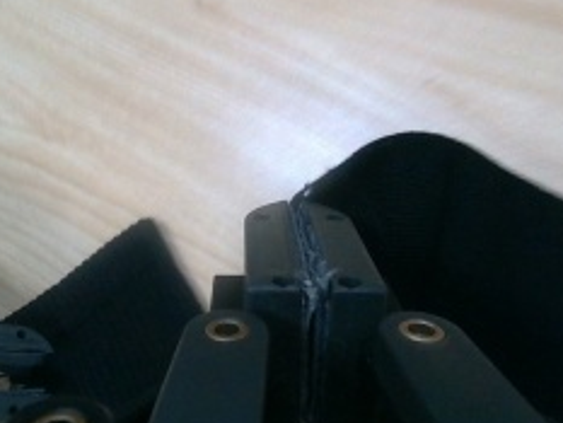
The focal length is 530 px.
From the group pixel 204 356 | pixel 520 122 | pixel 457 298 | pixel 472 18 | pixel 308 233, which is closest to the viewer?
pixel 204 356

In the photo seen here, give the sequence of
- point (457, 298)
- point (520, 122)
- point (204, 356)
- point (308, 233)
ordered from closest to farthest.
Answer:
point (204, 356), point (308, 233), point (457, 298), point (520, 122)

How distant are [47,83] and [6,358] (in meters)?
0.140

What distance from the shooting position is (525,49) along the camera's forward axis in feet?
0.655

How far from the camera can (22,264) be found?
0.671ft

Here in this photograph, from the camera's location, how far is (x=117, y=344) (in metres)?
0.176

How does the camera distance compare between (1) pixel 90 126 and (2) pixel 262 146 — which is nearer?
(2) pixel 262 146

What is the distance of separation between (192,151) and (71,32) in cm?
10.8

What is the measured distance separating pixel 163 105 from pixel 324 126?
2.85 inches

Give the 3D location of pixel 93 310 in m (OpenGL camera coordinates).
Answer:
(-0.068, -0.036, -0.183)

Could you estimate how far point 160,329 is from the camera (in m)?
0.176

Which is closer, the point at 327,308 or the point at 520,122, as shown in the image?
the point at 327,308

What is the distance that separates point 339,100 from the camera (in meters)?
0.207

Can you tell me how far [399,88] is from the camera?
0.204m

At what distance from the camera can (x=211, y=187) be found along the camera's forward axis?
20.2 cm

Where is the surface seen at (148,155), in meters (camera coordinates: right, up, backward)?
(-0.055, 0.023, -0.215)

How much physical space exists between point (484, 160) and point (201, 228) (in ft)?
0.331

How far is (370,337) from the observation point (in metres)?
0.079

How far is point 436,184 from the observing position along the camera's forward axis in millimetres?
177

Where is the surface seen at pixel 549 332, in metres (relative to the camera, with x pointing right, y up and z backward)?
(0.072, -0.033, -0.147)

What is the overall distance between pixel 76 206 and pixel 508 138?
0.543 ft

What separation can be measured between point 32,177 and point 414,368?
20.4 cm

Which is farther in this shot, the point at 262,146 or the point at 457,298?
the point at 262,146
